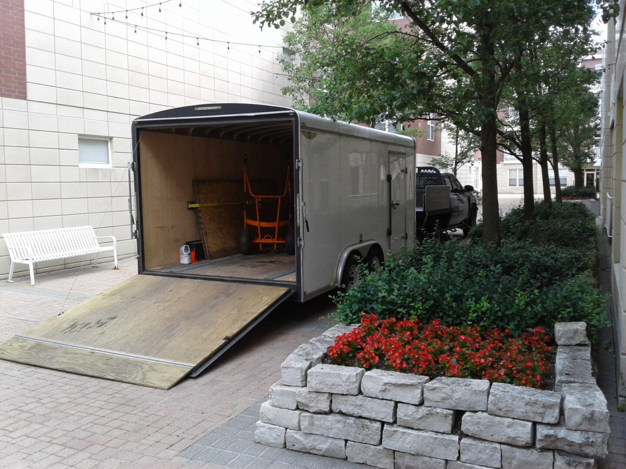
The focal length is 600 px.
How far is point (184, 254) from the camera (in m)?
9.062
